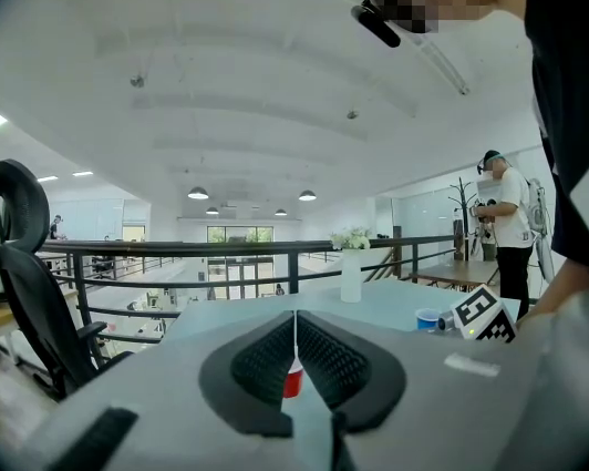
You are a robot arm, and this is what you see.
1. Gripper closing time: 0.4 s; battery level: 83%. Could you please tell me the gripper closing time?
The gripper closing time is 0.4 s.
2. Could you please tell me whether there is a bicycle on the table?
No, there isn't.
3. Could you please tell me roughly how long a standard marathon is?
About 42.2 kilometres.
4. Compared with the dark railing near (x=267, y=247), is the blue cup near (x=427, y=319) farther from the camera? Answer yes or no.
no
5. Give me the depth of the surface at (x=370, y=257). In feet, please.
10 ft
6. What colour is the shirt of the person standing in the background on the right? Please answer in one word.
White
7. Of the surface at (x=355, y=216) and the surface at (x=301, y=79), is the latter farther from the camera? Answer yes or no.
no
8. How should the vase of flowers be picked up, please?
Grip the vase gently around its body and keep it upright so the flowers aren't disturbed.
